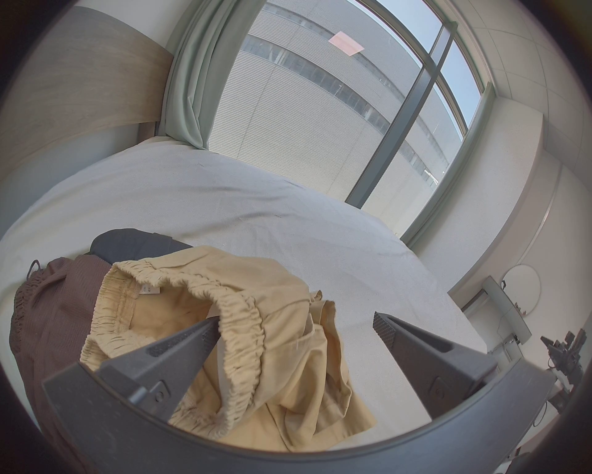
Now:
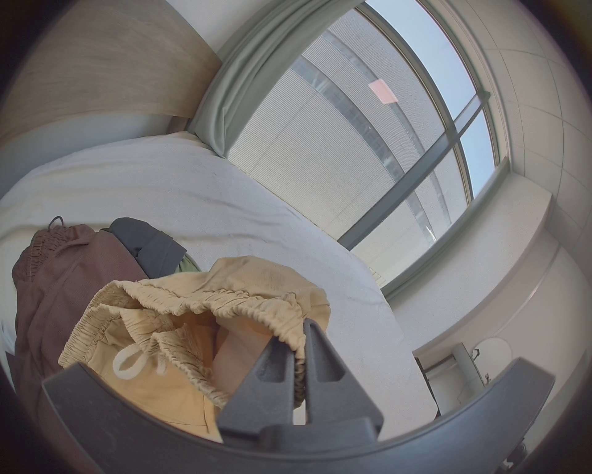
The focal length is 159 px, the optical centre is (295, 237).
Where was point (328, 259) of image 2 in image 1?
[345, 220]
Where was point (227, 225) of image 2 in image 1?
[232, 209]
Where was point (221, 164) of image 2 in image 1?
[203, 154]
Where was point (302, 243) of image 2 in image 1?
[315, 210]
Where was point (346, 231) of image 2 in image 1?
[350, 191]
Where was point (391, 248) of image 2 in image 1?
[400, 197]
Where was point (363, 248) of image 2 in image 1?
[371, 204]
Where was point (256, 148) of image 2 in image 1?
[235, 130]
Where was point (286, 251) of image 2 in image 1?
[303, 221]
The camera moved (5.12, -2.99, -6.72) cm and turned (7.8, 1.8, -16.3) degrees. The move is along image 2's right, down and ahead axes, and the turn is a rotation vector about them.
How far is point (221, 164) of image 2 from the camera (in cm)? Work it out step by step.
Match in image 1: (203, 154)
Lens distortion: too large to triangulate
Depth by eye ≈ 80.1 cm
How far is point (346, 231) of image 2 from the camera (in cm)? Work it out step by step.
Match in image 1: (350, 191)
Lens distortion: small
Corrected for the turn = (350, 191) rotated by (-7.8, -1.8, 16.3) degrees = (351, 230)
Shift in x = 351 - 346 = 5 px, too small to triangulate
Depth by eye ≈ 155.3 cm
